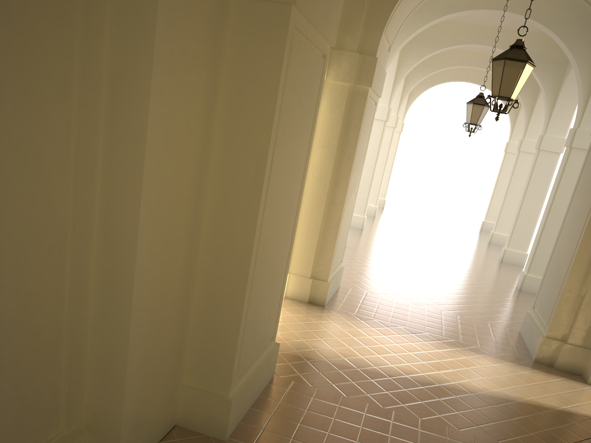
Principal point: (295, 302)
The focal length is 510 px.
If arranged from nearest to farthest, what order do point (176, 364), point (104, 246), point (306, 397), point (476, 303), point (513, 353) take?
point (104, 246) → point (176, 364) → point (306, 397) → point (513, 353) → point (476, 303)

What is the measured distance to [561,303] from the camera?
783 cm

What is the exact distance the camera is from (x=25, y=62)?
2.45 metres

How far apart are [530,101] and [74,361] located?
19612 millimetres

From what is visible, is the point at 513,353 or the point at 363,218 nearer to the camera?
the point at 513,353

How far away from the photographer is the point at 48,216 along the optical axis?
288cm

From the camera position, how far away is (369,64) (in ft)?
24.9

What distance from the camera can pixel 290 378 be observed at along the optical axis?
600 centimetres

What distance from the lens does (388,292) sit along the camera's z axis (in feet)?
34.2

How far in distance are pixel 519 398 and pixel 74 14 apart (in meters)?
6.38

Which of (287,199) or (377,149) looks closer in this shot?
(287,199)

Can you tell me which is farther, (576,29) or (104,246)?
(576,29)

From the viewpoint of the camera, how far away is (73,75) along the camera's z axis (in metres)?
2.78

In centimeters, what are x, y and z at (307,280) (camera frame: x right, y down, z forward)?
(20, -38, 866)

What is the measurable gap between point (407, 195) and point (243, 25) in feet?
105

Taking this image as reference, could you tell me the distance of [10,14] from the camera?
2307 mm

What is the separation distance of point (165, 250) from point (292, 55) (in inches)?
69.0

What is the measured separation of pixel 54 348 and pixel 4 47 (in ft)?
5.70

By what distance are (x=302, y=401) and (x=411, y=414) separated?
1.26m

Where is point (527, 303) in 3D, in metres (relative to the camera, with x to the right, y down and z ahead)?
(5.38, 0.02, 11.74)

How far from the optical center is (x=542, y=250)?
12508mm

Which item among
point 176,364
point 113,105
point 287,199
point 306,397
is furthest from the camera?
point 306,397

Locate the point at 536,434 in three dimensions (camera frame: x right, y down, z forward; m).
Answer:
(2.77, 1.53, 5.82)
